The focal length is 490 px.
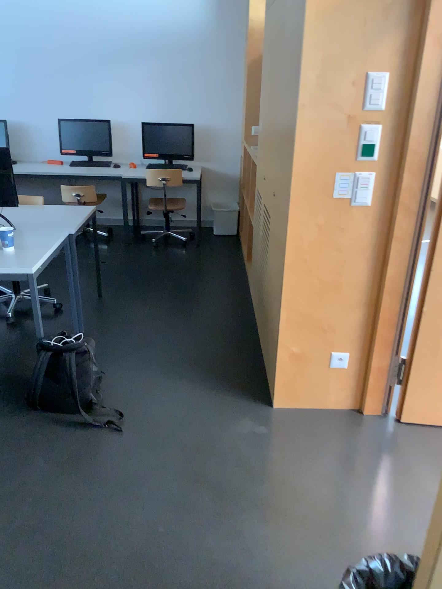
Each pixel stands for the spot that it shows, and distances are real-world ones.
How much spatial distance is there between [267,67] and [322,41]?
1.19 metres

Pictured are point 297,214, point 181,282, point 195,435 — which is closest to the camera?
point 297,214

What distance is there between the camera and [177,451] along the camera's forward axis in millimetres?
2275

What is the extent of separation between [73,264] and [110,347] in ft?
3.23

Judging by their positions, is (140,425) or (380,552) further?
(140,425)

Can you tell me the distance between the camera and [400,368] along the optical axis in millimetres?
2471

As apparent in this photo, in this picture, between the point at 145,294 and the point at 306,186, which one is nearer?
the point at 306,186

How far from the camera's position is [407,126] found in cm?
205

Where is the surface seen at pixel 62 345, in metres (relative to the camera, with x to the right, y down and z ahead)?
(-0.79, 0.29, 2.45)

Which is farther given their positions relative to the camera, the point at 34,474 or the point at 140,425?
the point at 140,425

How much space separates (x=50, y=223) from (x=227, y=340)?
139 cm

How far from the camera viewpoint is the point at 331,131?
209 centimetres

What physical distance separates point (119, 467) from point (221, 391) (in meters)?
0.77

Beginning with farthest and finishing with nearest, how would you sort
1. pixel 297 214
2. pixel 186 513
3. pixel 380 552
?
1. pixel 297 214
2. pixel 186 513
3. pixel 380 552

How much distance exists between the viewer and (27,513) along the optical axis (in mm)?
1926

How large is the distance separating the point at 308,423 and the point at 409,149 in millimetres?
1387

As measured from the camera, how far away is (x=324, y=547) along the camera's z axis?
71.2 inches

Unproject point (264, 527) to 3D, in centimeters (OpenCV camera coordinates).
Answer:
(17, 92, 189)

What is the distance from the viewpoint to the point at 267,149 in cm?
314

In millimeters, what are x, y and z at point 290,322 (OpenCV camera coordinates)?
(345, 168, 2416)

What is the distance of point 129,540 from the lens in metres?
1.81

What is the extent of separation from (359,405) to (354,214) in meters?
1.02

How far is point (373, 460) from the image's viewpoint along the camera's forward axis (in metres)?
2.25
